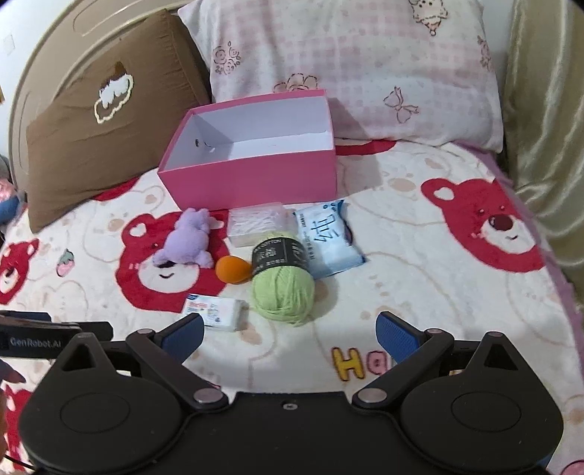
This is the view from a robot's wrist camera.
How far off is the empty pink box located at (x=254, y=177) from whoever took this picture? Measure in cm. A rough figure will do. Somewhere near 42cm.
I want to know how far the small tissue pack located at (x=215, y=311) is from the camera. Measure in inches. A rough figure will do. 14in or so.
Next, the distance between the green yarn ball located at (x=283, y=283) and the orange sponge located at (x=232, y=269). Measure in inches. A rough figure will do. Somewhere around 4in.
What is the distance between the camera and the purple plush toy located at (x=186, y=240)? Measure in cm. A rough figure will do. 41cm, roughly.
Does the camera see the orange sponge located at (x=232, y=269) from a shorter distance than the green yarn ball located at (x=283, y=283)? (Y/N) N
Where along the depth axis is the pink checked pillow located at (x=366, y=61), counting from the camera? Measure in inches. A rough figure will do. The depth is 18in.
